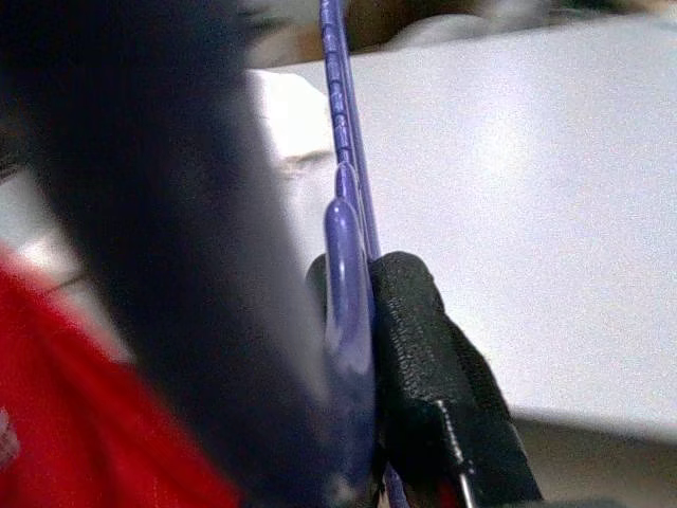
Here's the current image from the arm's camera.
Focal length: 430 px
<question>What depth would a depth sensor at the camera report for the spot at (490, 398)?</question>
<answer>6 cm.</answer>
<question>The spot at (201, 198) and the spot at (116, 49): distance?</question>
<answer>3 cm.</answer>
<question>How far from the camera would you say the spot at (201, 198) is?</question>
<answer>8 cm.</answer>
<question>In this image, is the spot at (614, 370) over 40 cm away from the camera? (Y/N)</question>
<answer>N.</answer>
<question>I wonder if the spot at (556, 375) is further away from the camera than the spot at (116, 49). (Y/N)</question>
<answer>Y.</answer>
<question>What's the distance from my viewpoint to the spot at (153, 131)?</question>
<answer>7 cm.</answer>
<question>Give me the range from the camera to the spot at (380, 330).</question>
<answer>7 cm.</answer>
